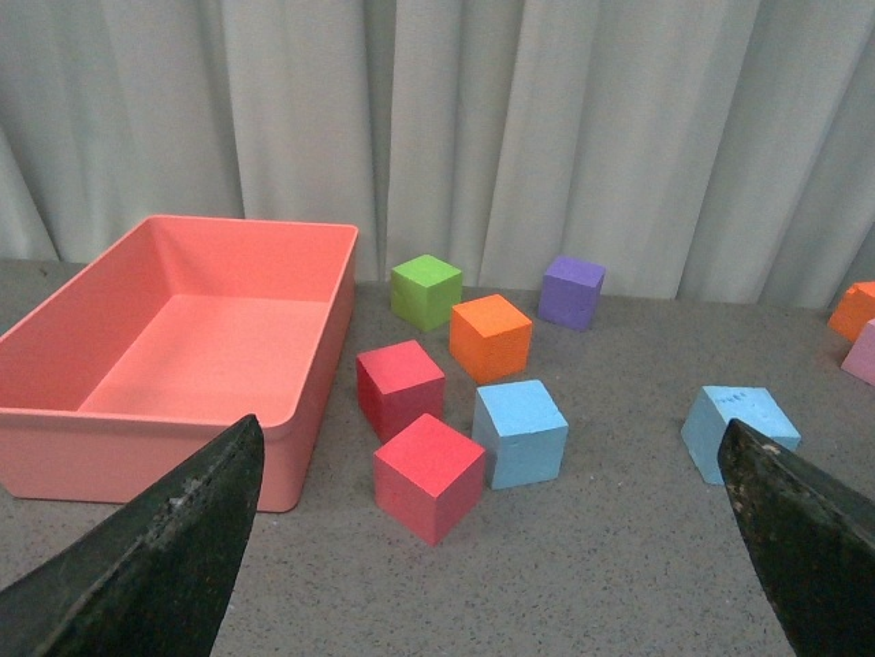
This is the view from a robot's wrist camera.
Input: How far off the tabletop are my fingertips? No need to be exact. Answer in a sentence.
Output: I'd estimate 0.28 m.
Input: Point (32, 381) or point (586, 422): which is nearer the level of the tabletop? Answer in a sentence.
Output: It's point (586, 422).
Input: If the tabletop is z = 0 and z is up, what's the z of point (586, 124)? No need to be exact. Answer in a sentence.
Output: It's 0.21 m up.
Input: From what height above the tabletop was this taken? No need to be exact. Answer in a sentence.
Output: It's 0.35 m up.
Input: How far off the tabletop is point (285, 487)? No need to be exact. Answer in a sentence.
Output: Its height is 0.03 m.
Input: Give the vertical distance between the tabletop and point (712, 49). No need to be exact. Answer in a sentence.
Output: It's 0.30 m up.
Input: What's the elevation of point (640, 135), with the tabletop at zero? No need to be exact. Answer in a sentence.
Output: Its height is 0.21 m.
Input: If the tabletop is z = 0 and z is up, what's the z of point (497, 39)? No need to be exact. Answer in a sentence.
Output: Its height is 0.29 m.
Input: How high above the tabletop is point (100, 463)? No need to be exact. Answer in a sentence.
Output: It's 0.05 m up.
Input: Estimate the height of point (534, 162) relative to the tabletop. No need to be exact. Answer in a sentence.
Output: Its height is 0.17 m.
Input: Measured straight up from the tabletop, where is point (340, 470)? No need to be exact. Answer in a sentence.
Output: It's 0.00 m up.
